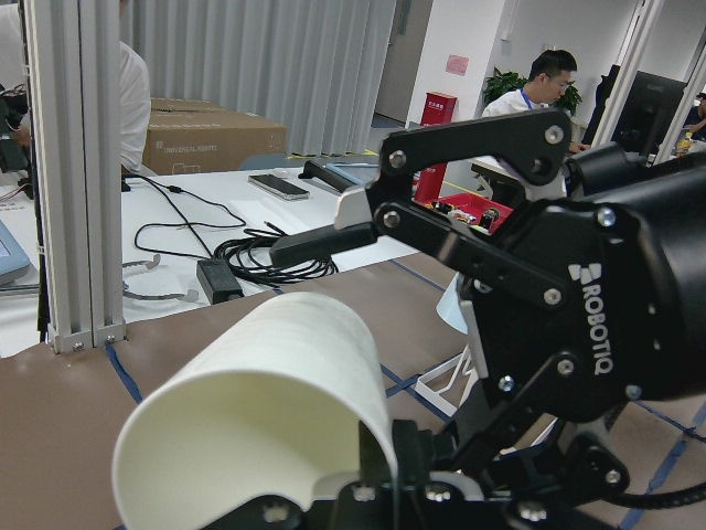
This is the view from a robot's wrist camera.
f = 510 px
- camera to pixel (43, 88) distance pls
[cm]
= 39.1
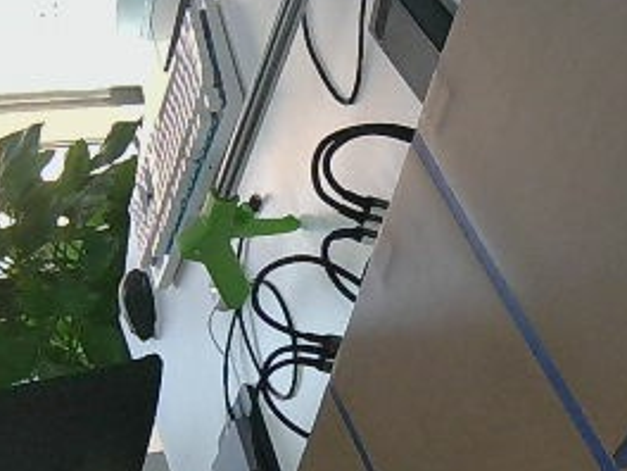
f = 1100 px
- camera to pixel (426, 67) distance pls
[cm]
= 72.5
